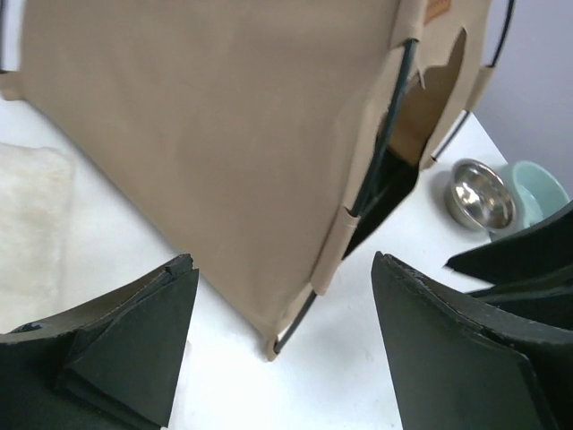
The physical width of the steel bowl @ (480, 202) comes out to twelve centimetres.
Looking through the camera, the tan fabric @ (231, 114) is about twenty-five centimetres away.
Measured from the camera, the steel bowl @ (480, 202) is fifty-eight centimetres away.
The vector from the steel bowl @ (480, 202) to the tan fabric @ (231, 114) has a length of fifty centimetres.
